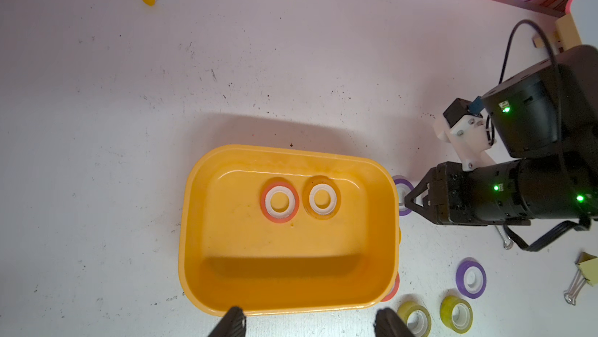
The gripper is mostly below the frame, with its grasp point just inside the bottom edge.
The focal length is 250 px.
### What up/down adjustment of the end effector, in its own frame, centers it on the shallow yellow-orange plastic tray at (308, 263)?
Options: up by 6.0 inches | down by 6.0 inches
down by 6.0 inches

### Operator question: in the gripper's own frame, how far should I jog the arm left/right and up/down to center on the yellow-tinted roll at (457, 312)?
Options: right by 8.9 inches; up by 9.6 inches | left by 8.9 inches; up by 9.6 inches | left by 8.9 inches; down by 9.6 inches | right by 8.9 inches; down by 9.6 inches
right by 8.9 inches; down by 9.6 inches

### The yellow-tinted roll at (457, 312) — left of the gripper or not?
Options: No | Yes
No

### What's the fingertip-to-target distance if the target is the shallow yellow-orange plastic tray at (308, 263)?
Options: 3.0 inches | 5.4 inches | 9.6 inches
9.6 inches

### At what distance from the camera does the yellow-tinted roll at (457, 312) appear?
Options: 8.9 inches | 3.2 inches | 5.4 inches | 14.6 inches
14.6 inches

